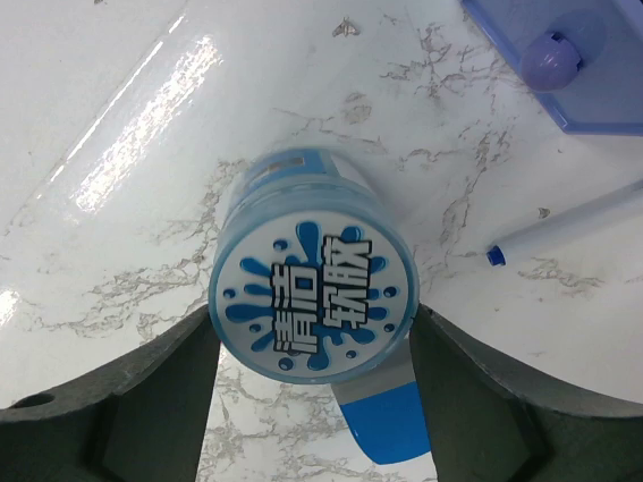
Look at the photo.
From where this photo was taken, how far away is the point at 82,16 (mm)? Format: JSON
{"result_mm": 187}
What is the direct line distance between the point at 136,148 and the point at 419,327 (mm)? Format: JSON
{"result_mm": 146}
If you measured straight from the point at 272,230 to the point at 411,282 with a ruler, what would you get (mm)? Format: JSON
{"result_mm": 43}
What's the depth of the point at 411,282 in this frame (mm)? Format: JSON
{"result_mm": 129}
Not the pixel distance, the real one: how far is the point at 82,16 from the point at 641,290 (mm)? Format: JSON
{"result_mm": 279}
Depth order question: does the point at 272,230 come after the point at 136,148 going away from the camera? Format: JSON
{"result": false}
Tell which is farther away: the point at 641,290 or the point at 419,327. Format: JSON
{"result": "point at 641,290"}
